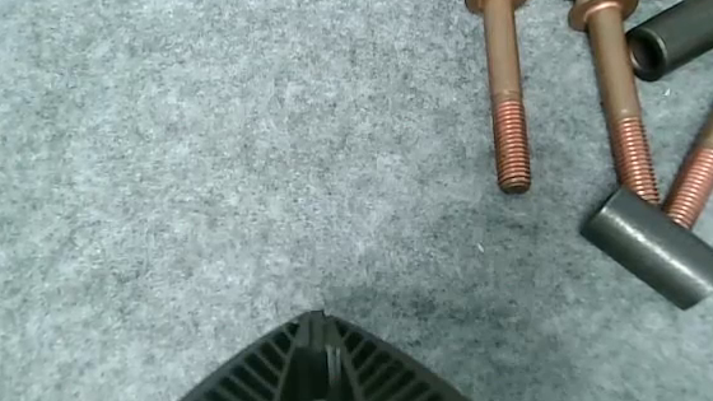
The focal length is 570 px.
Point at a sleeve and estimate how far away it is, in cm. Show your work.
Location: (653, 246)
Edge pixels: (635, 274), (673, 222)
Apparent size = sqrt((673 - 635)^2 + (274 - 222)^2) = 64 px
Physical size: about 1.7 cm
Depth = focal length * physical size / apparent size = 570 * 1.7 / 64 = 15.1 cm
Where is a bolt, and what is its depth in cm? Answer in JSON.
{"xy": [499, 78], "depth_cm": 17.6}
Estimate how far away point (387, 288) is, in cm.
16.5
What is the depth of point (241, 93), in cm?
18.8
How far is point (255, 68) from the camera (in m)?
0.191
